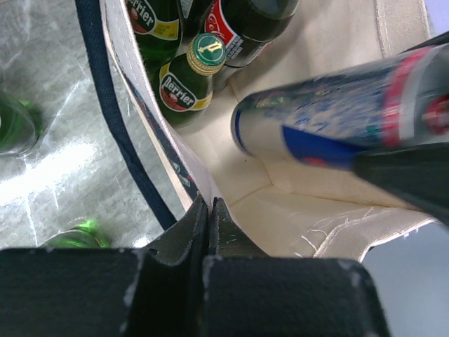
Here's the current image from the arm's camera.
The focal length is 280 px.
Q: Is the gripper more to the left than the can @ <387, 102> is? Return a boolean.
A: true
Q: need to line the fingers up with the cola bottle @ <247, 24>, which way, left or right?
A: Right, that's it.
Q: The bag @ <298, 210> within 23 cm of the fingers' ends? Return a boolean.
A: true
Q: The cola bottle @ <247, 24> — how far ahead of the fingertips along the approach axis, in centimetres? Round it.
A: The cola bottle @ <247, 24>: 14 cm.
